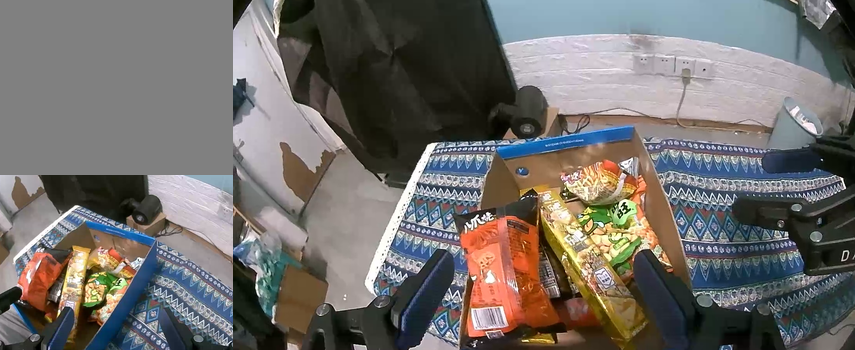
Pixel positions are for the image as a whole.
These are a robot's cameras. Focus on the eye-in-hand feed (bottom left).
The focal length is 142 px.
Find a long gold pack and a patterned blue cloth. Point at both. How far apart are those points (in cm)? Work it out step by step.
Long gold pack: at (74, 281), depth: about 27.8 cm
Patterned blue cloth: at (203, 297), depth: about 30.2 cm
Gap across the image: about 30.3 cm
Depth gap = 30.2 - 27.8 = 2.4 cm
Total distance = sqrt(gap across the image^2 + depth gap^2) = sqrt(30.3^2 + 2.4^2) = 30.4 cm
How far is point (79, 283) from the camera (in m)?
0.280
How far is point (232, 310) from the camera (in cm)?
26.4
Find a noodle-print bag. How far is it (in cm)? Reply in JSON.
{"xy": [113, 258], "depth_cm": 27.5}
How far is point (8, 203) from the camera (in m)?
1.594
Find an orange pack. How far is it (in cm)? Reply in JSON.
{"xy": [37, 276], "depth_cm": 25.5}
